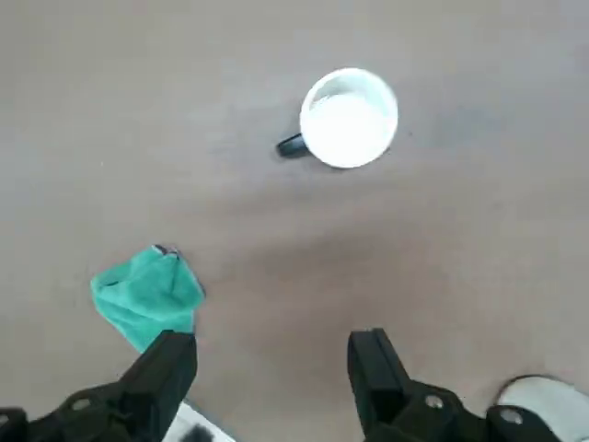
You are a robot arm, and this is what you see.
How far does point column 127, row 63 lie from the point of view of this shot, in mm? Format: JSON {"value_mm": 416}
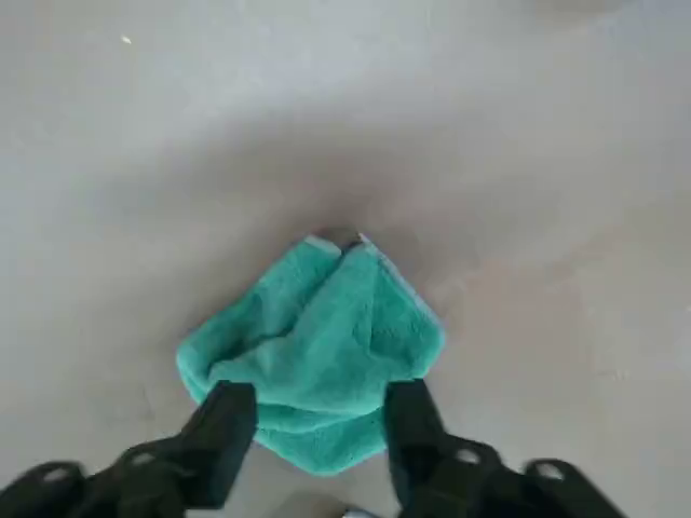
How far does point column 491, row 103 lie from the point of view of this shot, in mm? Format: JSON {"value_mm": 204}
